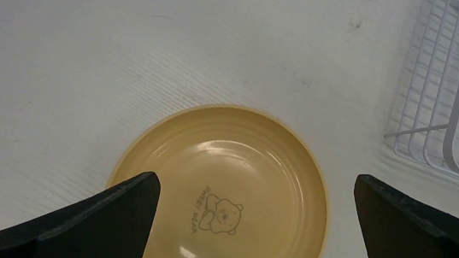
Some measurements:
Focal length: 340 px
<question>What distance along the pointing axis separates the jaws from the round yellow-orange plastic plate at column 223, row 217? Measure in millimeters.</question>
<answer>60 millimeters</answer>
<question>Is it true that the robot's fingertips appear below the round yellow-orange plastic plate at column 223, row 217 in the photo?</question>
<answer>No</answer>
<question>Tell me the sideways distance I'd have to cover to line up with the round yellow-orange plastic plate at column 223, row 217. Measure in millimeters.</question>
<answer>Left 37 millimeters</answer>
